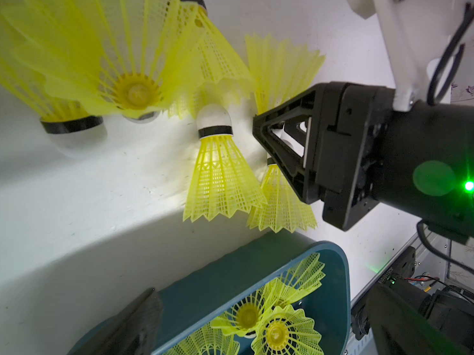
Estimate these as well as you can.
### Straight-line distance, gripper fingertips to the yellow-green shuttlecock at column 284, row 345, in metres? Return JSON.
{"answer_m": 0.171}

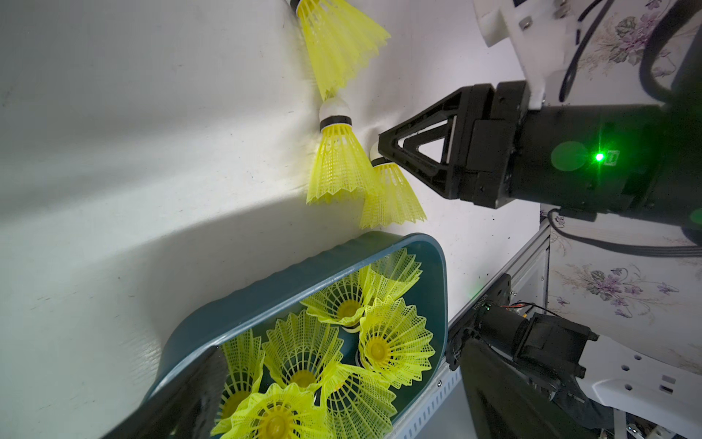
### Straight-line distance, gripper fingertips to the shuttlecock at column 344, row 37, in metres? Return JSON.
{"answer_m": 0.179}

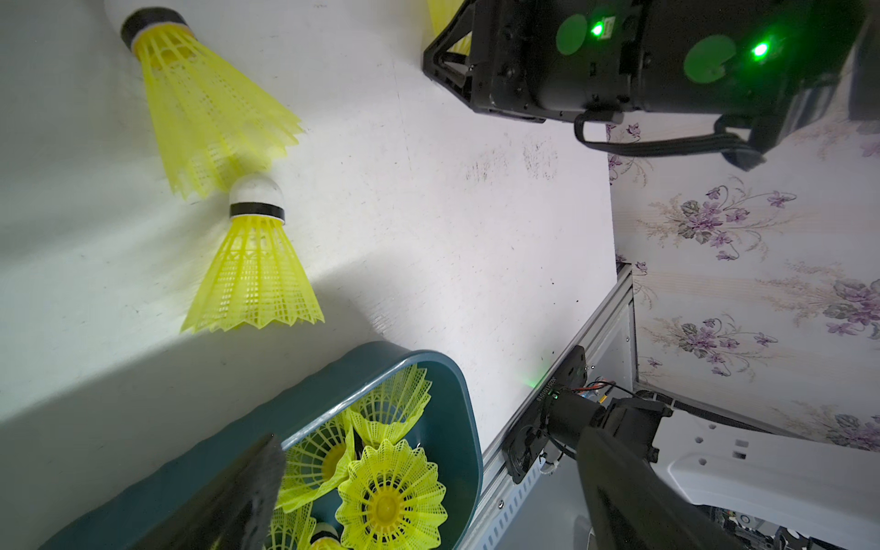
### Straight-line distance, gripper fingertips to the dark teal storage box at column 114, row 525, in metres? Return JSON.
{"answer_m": 0.151}

